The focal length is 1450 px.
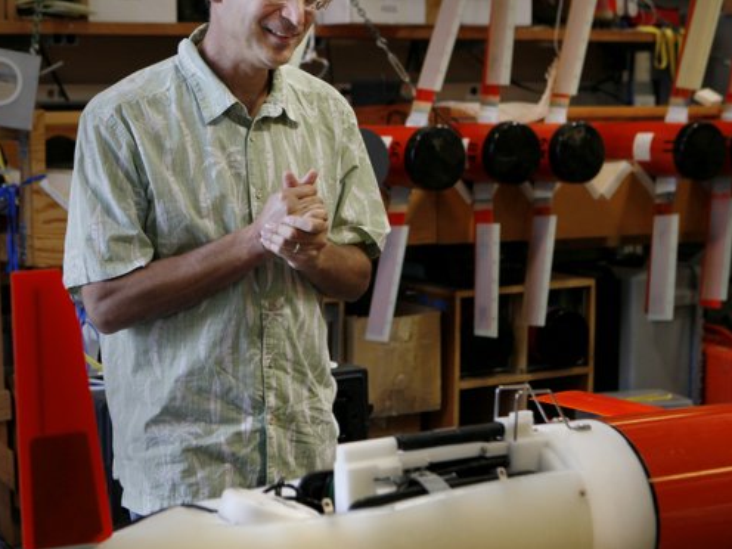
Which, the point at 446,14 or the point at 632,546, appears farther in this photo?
the point at 446,14

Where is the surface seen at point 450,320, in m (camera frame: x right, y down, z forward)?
(0.23, 0.13, 4.00)

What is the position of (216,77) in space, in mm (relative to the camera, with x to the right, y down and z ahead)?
(-187, -247, 1808)

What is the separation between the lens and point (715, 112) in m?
4.47

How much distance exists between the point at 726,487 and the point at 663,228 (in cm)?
216

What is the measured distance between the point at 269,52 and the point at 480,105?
6.82 ft

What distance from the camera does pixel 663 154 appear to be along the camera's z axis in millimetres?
3781

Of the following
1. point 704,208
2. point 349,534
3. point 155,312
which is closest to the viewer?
point 349,534

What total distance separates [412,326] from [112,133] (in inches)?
87.0

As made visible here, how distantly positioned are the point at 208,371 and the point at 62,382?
398 millimetres

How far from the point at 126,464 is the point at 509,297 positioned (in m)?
2.45

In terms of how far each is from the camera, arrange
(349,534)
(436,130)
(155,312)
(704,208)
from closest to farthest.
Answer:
1. (349,534)
2. (155,312)
3. (436,130)
4. (704,208)

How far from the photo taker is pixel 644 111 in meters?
4.34

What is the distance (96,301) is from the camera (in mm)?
1731

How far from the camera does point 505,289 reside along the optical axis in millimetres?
4004

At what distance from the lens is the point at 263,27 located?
5.78ft

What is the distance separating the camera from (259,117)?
182 cm

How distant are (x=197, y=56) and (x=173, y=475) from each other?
1.72 ft

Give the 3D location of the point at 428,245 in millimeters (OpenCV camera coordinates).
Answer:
(184, -85, 4252)

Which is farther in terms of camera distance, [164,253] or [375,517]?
[164,253]

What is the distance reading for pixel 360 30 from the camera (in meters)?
4.12

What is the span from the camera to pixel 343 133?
1934 millimetres

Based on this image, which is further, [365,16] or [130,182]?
[365,16]
